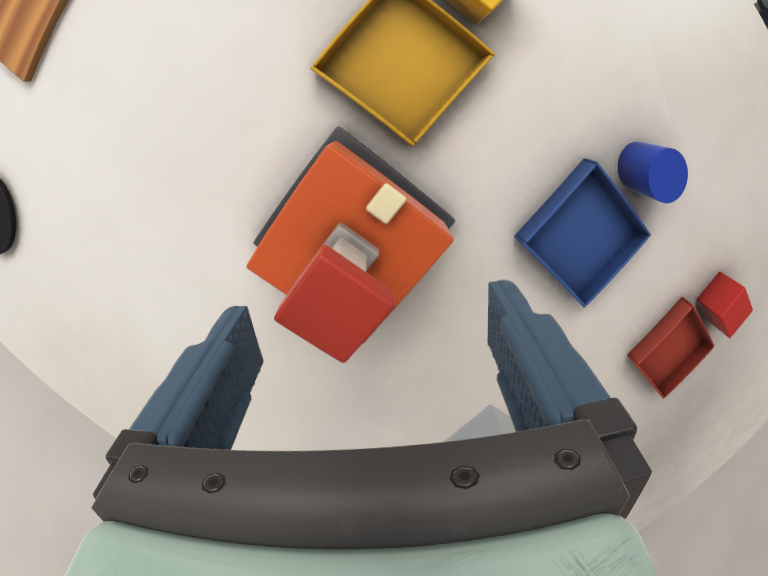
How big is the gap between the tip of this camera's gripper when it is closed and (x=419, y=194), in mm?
145

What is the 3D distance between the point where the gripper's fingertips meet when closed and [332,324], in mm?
23

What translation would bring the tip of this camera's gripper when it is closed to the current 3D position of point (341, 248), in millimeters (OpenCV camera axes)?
(-17, -36, 54)

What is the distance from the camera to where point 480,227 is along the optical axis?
0.298 meters

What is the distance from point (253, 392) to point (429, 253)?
24.2cm

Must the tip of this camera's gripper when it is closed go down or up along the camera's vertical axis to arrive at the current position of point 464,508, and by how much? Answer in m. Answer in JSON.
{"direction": "down", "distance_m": 0.018}

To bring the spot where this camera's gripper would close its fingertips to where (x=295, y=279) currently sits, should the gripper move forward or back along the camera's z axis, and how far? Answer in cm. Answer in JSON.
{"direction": "forward", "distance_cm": 9.1}

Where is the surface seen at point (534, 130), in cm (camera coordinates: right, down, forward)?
(11.5, -12.1, 26.5)

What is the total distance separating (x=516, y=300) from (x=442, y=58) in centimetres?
20.3

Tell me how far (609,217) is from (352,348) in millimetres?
254

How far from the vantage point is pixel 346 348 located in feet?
0.572

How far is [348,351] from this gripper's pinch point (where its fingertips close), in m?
0.028

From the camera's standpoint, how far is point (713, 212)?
28.8cm

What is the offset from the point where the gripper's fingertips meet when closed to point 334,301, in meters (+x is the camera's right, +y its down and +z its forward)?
(-0.015, -0.009, 0.011)

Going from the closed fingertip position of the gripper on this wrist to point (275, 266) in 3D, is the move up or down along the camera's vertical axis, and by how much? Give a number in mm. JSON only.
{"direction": "up", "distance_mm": 28}

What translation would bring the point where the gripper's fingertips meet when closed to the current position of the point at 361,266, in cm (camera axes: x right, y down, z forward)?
(-0.6, -2.6, 5.3)

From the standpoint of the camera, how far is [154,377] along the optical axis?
0.361 metres

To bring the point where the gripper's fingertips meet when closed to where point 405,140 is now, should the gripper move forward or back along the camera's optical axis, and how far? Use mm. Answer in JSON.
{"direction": "forward", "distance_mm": 97}

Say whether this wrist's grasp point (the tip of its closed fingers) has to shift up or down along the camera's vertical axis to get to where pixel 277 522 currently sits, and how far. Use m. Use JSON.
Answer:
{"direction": "down", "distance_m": 0.022}

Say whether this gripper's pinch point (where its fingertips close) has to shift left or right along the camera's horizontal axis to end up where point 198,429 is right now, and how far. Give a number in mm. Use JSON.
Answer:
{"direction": "left", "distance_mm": 48}
